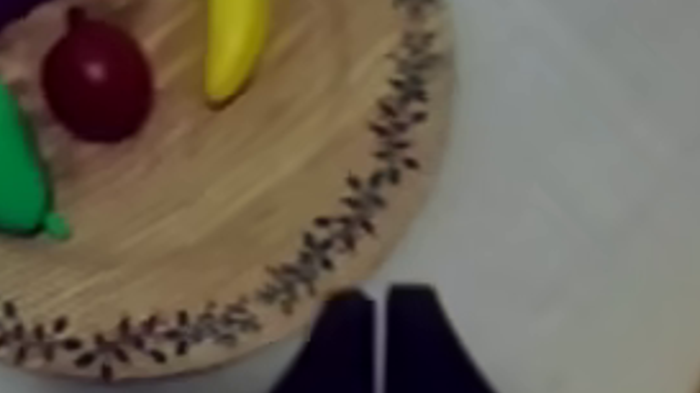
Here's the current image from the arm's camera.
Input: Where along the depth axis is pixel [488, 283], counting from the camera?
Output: Maybe 42.7 centimetres.
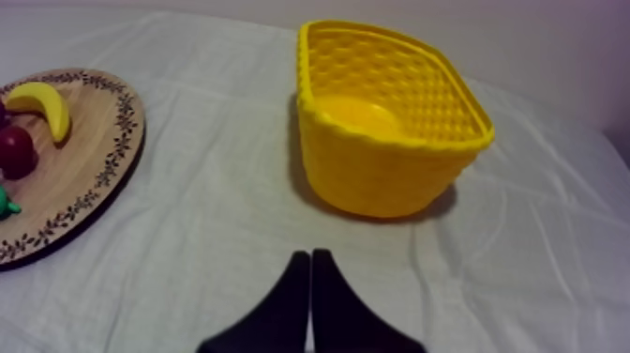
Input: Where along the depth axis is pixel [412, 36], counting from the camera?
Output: Maybe 57.4 centimetres.
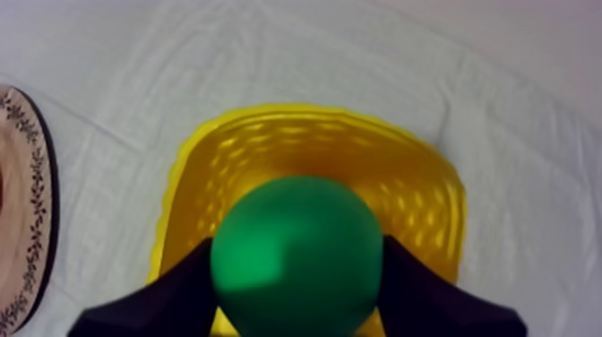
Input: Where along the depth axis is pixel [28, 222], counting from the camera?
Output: Maybe 25.7 centimetres.
